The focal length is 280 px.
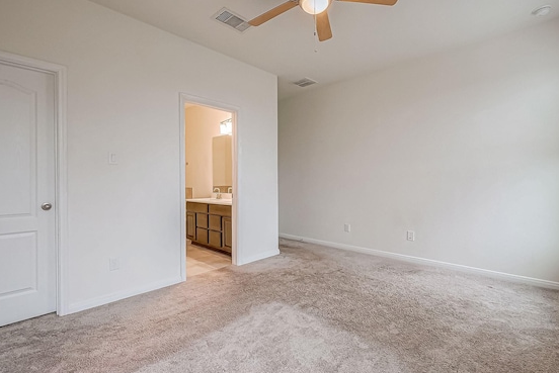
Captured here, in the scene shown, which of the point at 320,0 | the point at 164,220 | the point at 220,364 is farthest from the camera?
the point at 164,220

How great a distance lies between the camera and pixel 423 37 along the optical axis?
3.12 m

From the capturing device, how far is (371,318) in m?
2.27

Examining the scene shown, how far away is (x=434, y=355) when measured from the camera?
181 centimetres

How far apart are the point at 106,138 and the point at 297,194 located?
3448 mm

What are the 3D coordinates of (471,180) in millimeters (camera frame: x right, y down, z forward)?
(2304, -76, 3379)

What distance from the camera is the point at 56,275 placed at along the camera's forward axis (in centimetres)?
229

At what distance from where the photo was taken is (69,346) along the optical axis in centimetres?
185

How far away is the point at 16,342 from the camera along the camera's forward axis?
6.17 feet

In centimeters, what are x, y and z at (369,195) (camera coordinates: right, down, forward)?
(137, 14, 427)

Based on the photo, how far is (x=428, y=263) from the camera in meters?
3.72

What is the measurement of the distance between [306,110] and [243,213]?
2423 millimetres

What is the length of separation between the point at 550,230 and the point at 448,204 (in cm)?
94

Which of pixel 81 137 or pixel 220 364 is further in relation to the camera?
pixel 81 137

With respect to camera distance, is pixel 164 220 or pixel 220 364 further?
pixel 164 220

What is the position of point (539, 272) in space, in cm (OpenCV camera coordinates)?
(274, 91, 300)

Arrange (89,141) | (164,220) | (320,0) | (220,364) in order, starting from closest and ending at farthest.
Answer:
(220,364), (320,0), (89,141), (164,220)

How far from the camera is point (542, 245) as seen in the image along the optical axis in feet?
9.77

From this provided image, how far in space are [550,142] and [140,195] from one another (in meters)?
4.23

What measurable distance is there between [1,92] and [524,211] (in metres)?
4.98

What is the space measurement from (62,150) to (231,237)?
225 cm

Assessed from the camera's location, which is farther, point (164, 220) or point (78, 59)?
point (164, 220)

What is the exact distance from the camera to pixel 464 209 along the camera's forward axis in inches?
136
